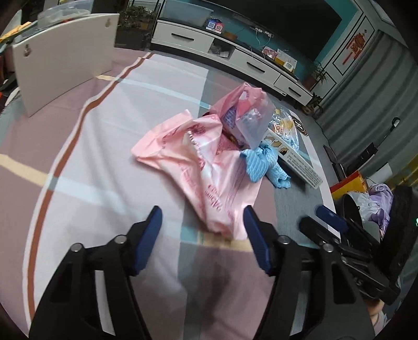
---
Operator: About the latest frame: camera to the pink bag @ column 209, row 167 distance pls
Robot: 132 millimetres.
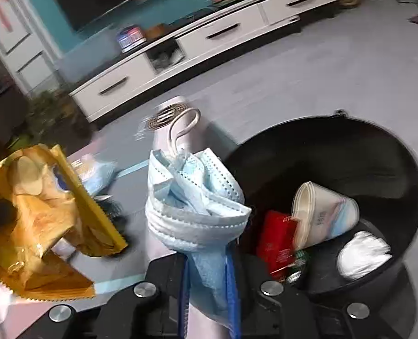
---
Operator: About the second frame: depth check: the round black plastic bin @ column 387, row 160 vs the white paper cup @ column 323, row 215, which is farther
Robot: The white paper cup.
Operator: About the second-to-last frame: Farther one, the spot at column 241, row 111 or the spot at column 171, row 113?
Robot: The spot at column 171, row 113.
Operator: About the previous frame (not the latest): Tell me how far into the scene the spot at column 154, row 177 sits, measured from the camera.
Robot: 159 millimetres.
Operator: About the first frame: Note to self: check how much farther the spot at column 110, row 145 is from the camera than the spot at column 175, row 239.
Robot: 23 millimetres.
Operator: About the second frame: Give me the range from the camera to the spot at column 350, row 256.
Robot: 318 millimetres.
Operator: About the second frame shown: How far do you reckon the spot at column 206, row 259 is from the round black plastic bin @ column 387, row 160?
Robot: 257 millimetres.
